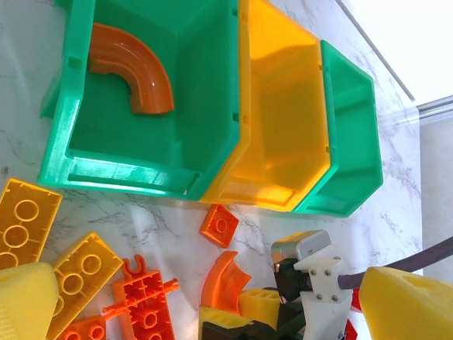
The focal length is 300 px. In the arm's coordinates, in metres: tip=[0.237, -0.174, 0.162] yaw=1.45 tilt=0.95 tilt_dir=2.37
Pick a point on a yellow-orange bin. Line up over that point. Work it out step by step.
Yellow-orange bin: pixel (279, 158)
Where the gripper would land: (75, 258)
Gap right in the image ~ 0.202 m
Gap up in the image ~ 0.103 m
Image right, in the arm's axes = (cos(yaw), sin(yaw)) = (cos(1.45), sin(1.45)) = (0.121, 0.993)
Image up, in the arm's axes = (-sin(yaw), cos(yaw)) = (-0.993, 0.121)
Move = gap right * image right + gap up * image up = 0.202 * (0.121, 0.993) + 0.103 * (-0.993, 0.121) = (-0.078, 0.213) m
Goal = tip + move = (0.237, -0.174) + (-0.078, 0.213) = (0.159, 0.039) m
Distance to move = sqrt((-0.078)**2 + 0.213**2) = 0.227 m
Lined up already (within 0.02 m)? 0.227 >= 0.02, so no
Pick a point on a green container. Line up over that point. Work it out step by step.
Green container: pixel (102, 146)
Where the gripper would land: (75, 258)
Gap right in the image ~ 0.018 m
Gap up in the image ~ 0.084 m
Image right, in the arm's axes = (cos(yaw), sin(yaw)) = (cos(1.45), sin(1.45)) = (0.121, 0.993)
Image up, in the arm's axes = (-sin(yaw), cos(yaw)) = (-0.993, 0.121)
Move = gap right * image right + gap up * image up = 0.018 * (0.121, 0.993) + 0.084 * (-0.993, 0.121) = (-0.081, 0.028) m
Goal = tip + move = (0.237, -0.174) + (-0.081, 0.028) = (0.156, -0.146) m
Distance to move = sqrt((-0.081)**2 + 0.028**2) = 0.086 m
Lined up already (within 0.02 m)? 0.086 >= 0.02, so no
